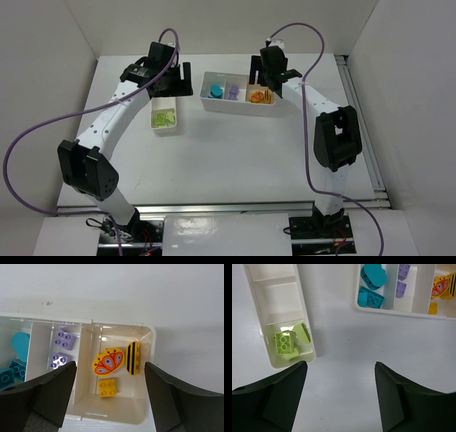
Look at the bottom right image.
How far apart are the fingertips and the narrow tray at column 279, row 302? Answer in a sentence.
It's 252 mm.

